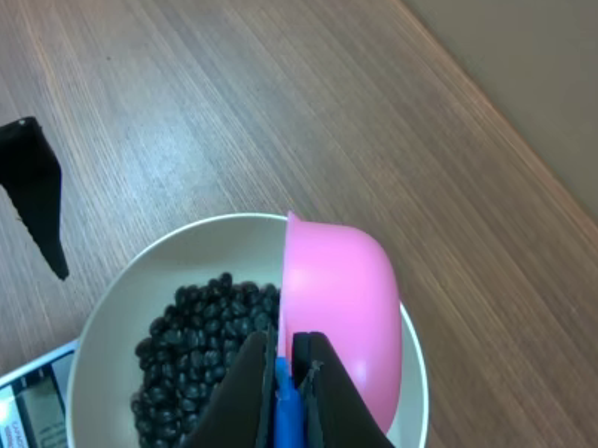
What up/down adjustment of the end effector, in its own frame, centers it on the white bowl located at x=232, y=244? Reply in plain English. For the arm to point straight at the white bowl located at x=232, y=244, its up/down shift in gripper coordinates is 0.081 m down.
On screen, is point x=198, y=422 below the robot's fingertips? Yes.
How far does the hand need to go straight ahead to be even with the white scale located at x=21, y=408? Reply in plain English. 0.125 m ahead.
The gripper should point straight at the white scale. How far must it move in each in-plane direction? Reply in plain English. Slide 0.157 m to the left and 0.166 m down.
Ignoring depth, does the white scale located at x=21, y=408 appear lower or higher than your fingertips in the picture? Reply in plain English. The white scale located at x=21, y=408 is lower in the picture.
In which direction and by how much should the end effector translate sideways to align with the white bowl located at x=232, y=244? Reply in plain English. For the white bowl: 0.034 m to the left.
